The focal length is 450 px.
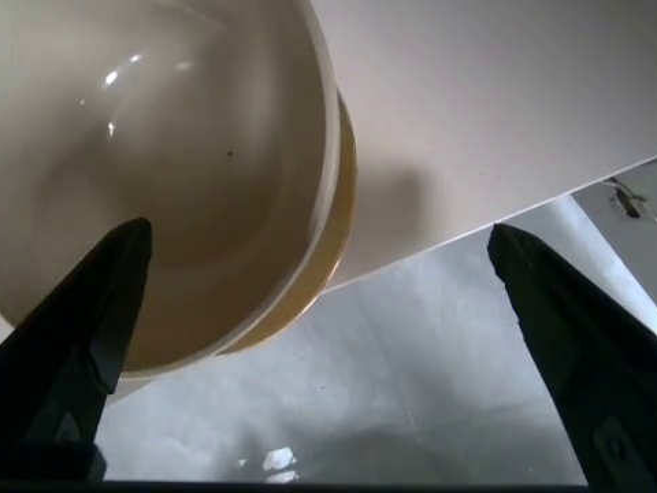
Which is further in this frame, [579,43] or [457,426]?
[457,426]

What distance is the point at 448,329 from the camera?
1.990ft

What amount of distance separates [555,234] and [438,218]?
17.47 inches

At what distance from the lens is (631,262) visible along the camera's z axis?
436mm

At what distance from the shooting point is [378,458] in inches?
25.19

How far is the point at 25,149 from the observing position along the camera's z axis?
0.525 feet

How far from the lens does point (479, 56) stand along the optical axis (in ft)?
0.606

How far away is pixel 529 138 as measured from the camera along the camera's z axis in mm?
185

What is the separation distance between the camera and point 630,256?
43.3 cm

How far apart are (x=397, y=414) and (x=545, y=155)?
0.521 meters

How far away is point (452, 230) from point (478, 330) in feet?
1.449

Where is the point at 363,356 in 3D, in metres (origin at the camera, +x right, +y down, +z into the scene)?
(0.048, 0.155, 0.633)

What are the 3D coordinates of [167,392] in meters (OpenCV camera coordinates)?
(-0.263, 0.238, 0.707)

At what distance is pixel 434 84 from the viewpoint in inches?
7.47

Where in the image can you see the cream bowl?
[141,163]

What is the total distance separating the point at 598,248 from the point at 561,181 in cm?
44.4

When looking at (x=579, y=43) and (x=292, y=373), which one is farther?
(x=292, y=373)

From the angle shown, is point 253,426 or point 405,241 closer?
point 405,241
